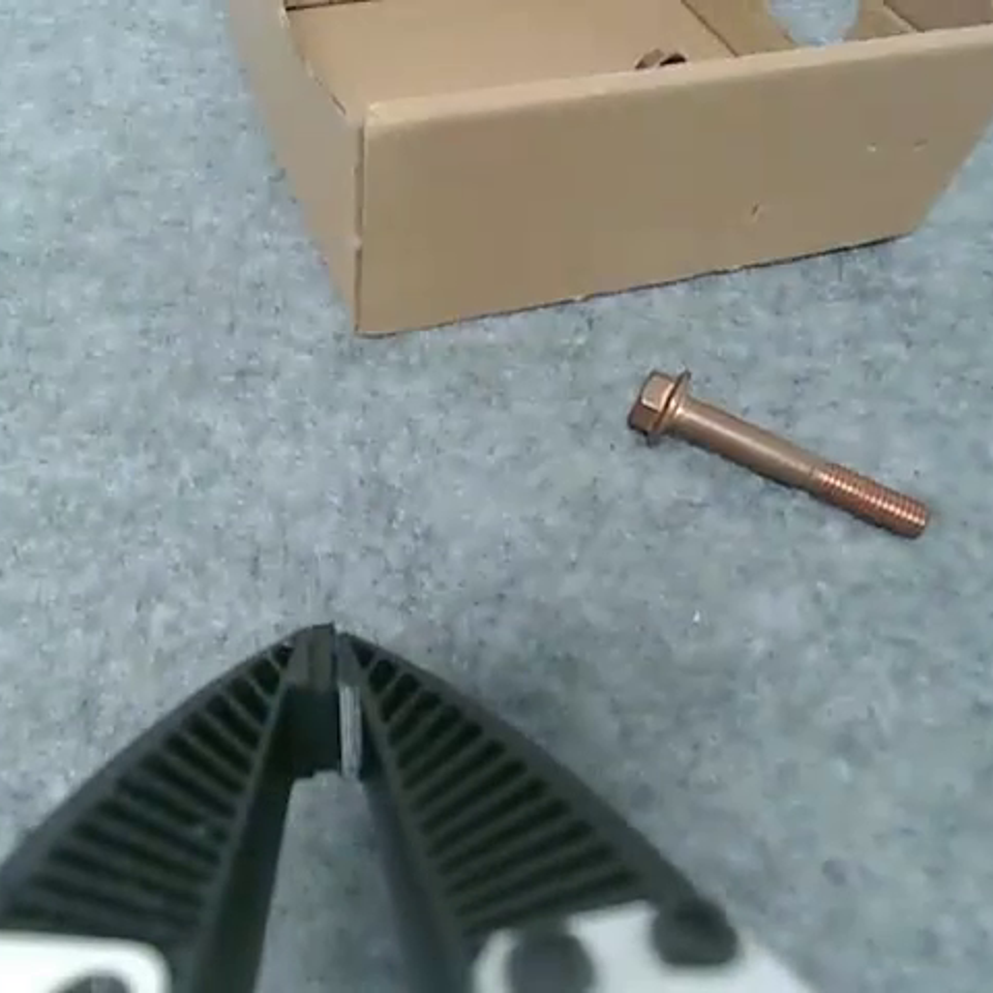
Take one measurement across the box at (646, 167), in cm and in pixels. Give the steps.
Real span: about 20.1 cm
Opposite edges: (282, 167), (958, 167)
Span in pixels = 958 - 282 = 676 px
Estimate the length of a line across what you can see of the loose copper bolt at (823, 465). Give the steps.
Real span: about 7.3 cm
Opposite edges: (637, 395), (924, 503)
Span in pixels = sqrt((924 - 637)^2 + (503 - 395)^2) = 307 px
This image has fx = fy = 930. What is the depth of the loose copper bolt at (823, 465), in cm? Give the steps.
Depth = focal length * real span / span in pixels = 930 * 7.3 / 307 = 22.1 cm
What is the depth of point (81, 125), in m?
0.31
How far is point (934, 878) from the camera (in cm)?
18.2
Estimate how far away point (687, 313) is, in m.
0.28
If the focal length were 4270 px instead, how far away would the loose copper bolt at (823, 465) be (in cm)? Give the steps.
Depth = focal length * real span / span in pixels = 4270 * 7.3 / 307 = 101.5 cm
